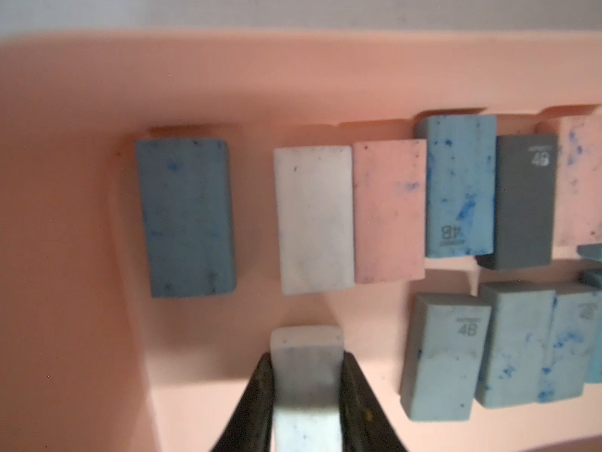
Q1. Identify whichever of the point at (406,413) and the point at (148,177) lies farther from the camera.
A1. The point at (406,413)

Q2. What's the distance to the white eraser near (304,340) from the camera position? No need to be exact.
A2. 86 mm

Q3. Calculate the distance from the white eraser near (304,340) to the point at (326,411). No need to be exact.
A3. 23 mm

Q4. From where this photo was taken, how far away is the point at (196,244)? No need to be exact.
A4. 78 mm

Q5. What's the camera depth reading for the point at (432,317)? No need to be exact.
A5. 90 mm

Q6. Can you estimate how far the point at (148,177) is from the point at (432,317)? No need to be exact.
A6. 102 mm

Q7. Find the distance between the point at (448,298) and the camera. No need to be exact.
A7. 97 mm

